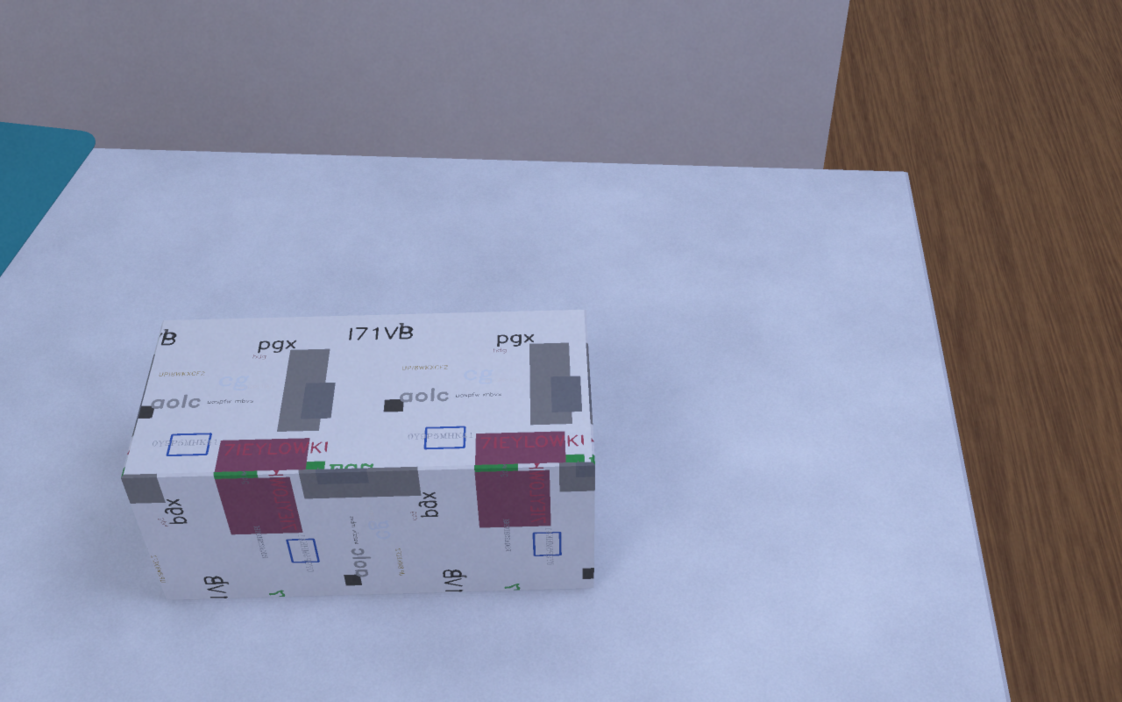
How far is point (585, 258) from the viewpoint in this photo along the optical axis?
57.5 centimetres

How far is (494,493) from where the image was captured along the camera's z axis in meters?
0.417

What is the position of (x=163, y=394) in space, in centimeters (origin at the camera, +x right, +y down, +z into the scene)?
(-12.7, 1.4, 43.1)

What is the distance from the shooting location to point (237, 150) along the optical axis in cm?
99.4

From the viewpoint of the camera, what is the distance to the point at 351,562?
0.440 meters

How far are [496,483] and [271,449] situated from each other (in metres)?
0.070

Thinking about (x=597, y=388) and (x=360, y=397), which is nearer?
(x=360, y=397)

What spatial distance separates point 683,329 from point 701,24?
0.412m

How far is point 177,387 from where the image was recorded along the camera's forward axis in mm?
433

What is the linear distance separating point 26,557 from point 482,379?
6.87 inches

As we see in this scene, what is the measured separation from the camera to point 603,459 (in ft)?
1.624

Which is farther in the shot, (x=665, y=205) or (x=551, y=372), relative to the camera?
(x=665, y=205)

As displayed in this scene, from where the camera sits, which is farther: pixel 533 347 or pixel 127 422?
pixel 127 422

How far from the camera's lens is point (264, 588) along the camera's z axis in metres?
0.449

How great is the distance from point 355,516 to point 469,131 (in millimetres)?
584

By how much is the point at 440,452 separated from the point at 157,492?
8.8 centimetres

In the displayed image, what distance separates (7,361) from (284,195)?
0.462ft

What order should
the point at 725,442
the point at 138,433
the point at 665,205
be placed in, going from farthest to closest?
the point at 665,205 → the point at 725,442 → the point at 138,433

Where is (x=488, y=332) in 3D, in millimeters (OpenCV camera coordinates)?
(-24, -6, 449)

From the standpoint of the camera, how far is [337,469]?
40.8 cm

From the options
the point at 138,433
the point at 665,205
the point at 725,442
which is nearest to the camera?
the point at 138,433

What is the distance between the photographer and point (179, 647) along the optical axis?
44.0 cm

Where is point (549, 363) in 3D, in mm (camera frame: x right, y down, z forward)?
(-4, 4, 439)
